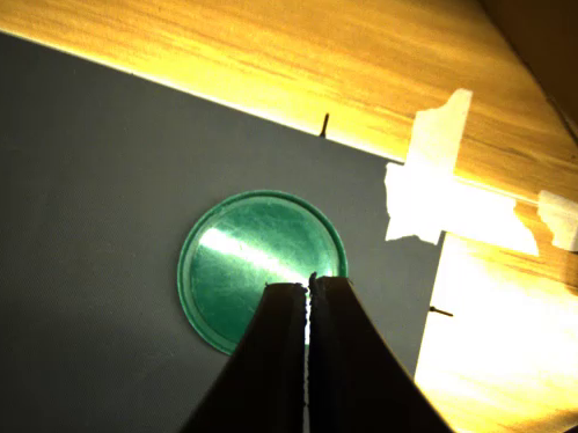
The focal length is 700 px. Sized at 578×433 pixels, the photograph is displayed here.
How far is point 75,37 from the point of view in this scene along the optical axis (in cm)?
27.8

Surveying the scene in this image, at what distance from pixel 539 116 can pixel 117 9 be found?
181mm

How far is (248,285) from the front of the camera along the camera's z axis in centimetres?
27.9

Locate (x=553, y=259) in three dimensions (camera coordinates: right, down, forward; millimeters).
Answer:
(113, 19, 300)

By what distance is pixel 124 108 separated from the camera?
0.916 ft

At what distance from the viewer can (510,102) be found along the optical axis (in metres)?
0.302

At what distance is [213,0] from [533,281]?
0.177 meters

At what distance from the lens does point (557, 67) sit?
292mm

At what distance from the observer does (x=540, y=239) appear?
0.984 feet

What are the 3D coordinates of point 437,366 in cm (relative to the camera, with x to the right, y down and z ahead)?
(6.2, 6.2, 29.1)

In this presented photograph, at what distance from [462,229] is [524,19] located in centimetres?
9.0

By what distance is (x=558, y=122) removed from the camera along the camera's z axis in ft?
1.003

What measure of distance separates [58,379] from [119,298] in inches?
1.49

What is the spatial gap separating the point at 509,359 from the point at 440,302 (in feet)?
0.123

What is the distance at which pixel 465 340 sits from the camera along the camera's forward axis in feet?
0.963

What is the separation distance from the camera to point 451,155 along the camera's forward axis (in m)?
0.297

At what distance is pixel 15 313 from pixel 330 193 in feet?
0.430

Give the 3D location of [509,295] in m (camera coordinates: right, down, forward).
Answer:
(0.093, 0.034, 0.297)
